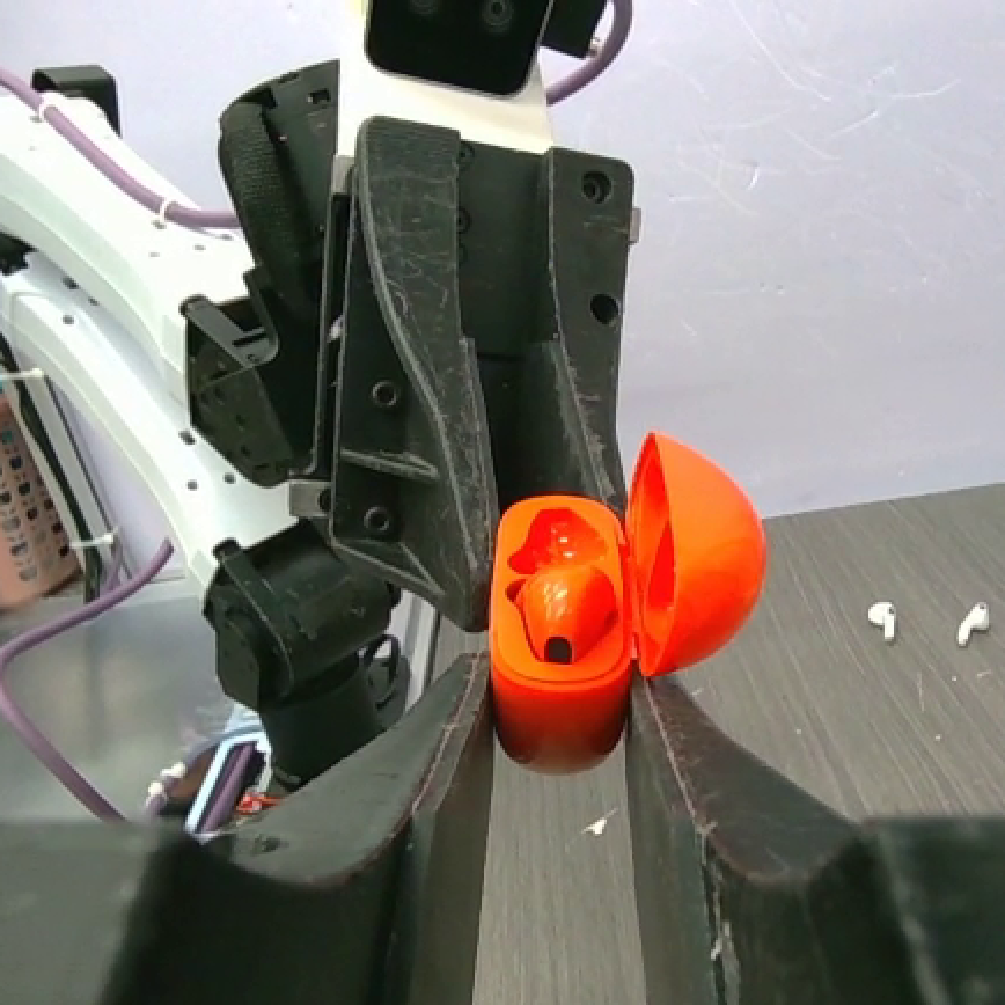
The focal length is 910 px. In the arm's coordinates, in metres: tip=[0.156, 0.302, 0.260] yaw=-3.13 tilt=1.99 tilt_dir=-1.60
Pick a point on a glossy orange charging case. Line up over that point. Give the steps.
Glossy orange charging case: at (593, 596)
Where the gripper would land: (560, 675)
Gap right in the image ≈ 0.007 m
Gap up in the image ≈ -0.006 m, ignoring height (the point only appears above the landing spot because of the viewpoint)
Image right, in the arm's axes = (cos(yaw), sin(yaw)) = (cos(-3.13), sin(-3.13)) = (-1.000, -0.012)
Image up, in the arm's axes = (-sin(yaw), cos(yaw)) = (0.012, -1.000)
Move = gap right × image right + gap up × image up = 0.007 × (-1.000, -0.012) + (-0.006) × (0.012, -1.000) = (-0.007, 0.006) m
Goal = tip + move = (0.156, 0.302) + (-0.007, 0.006) = (0.149, 0.308) m
Distance to move = √((-0.007)² + 0.006²) = 0.009 m
Lined up before moving (within 0.02 m)? 0.009 < 0.02, so yes
